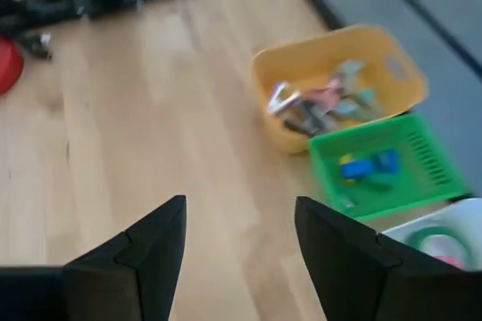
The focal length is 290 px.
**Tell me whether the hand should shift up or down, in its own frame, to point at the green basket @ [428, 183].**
down

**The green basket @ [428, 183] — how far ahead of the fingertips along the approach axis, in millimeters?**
240 millimeters

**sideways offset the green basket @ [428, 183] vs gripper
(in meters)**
0.262 meters to the right

